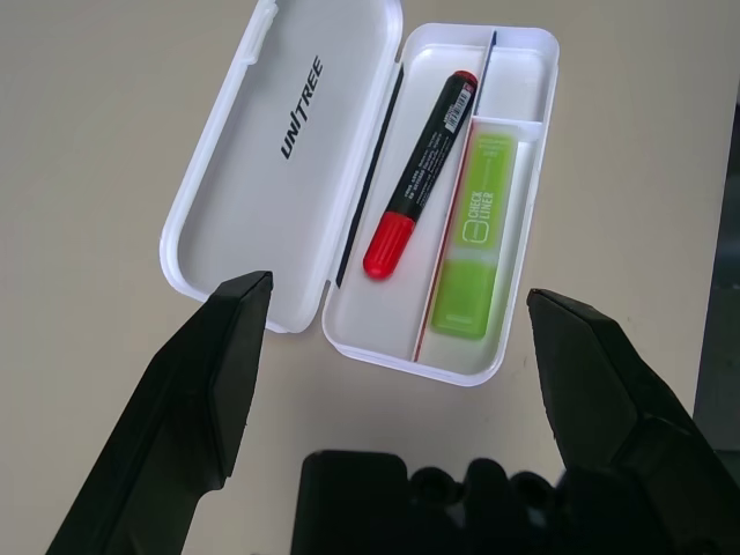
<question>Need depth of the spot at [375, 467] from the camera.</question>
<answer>The camera is 6.3 cm from the spot at [375, 467].</answer>
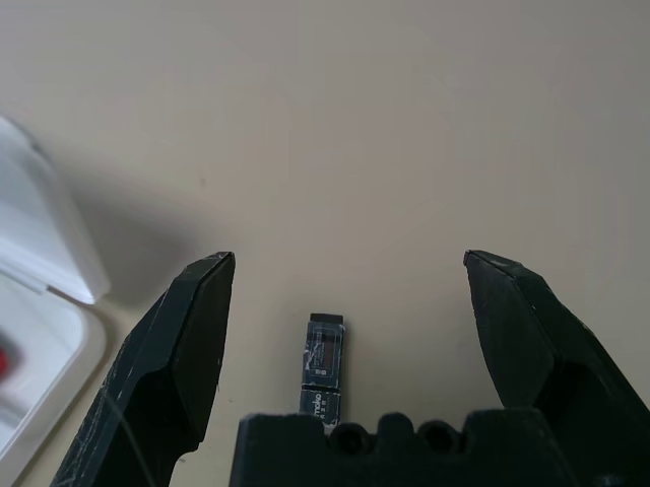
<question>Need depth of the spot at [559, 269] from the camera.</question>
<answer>The camera is 19.3 cm from the spot at [559, 269].</answer>
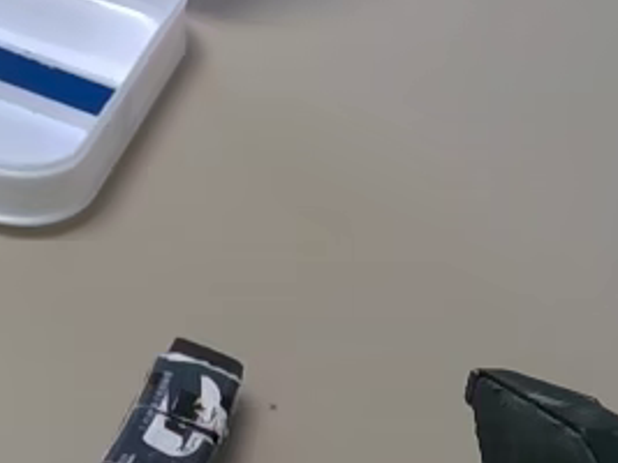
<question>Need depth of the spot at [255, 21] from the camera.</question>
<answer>The camera is 25.9 cm from the spot at [255, 21].</answer>
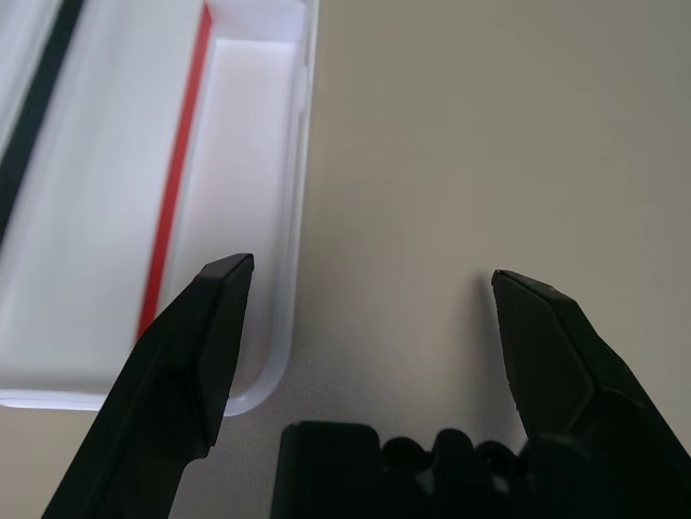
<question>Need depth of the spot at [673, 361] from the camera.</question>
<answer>The camera is 12.3 cm from the spot at [673, 361].</answer>
